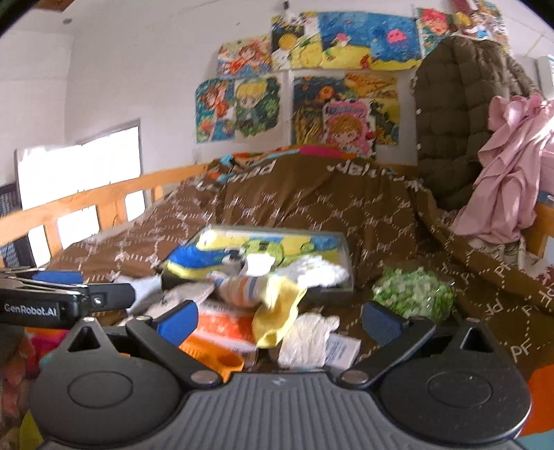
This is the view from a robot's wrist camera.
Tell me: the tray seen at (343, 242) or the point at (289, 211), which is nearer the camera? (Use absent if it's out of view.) The tray seen at (343, 242)
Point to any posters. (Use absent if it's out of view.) (346, 38)
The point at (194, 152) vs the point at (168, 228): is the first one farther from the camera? Yes
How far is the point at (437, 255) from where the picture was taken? 47.9 centimetres
